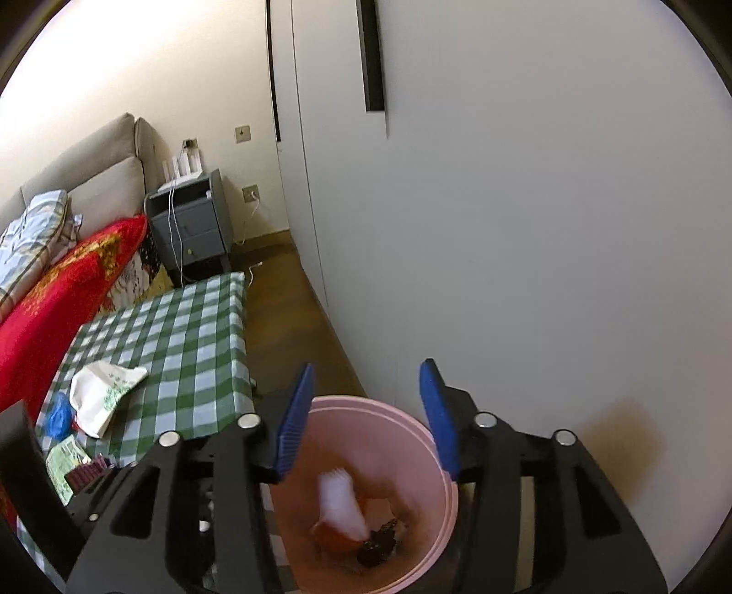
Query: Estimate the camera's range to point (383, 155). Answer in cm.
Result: about 22.9 cm
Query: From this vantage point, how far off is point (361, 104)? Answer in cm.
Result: about 23.1 cm
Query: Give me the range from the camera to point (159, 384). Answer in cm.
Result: about 30.5 cm
